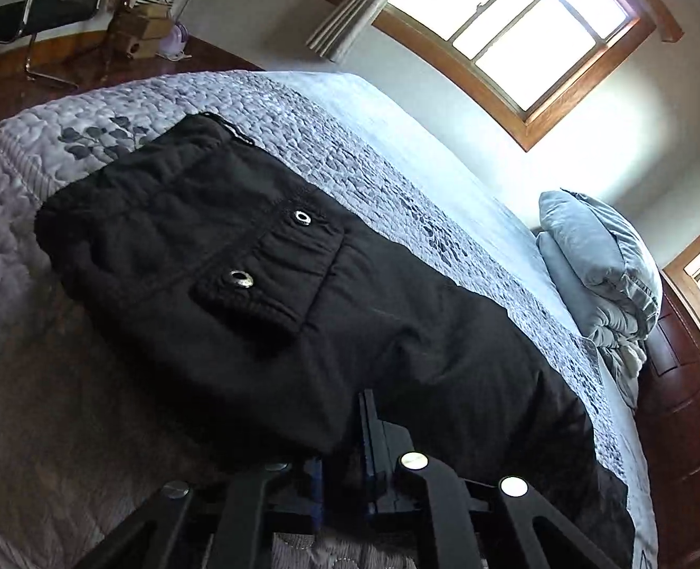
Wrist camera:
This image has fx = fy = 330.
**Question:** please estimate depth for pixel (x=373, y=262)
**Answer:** 18.6 cm

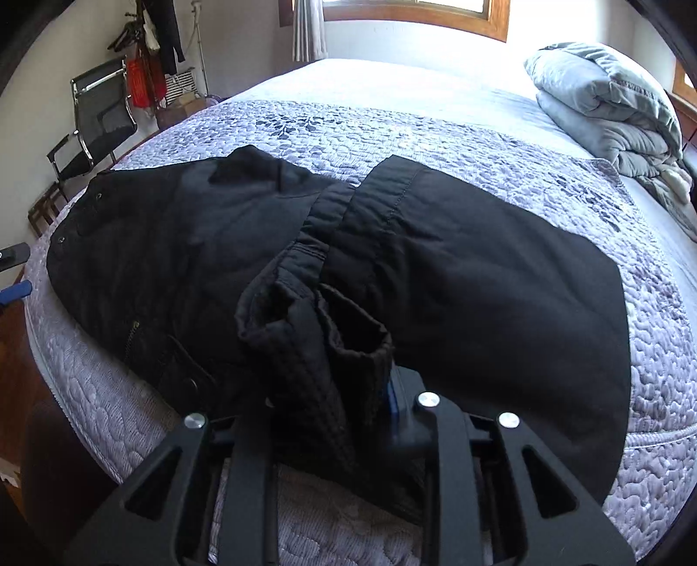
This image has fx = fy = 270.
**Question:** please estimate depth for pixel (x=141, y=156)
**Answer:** 41.8 cm

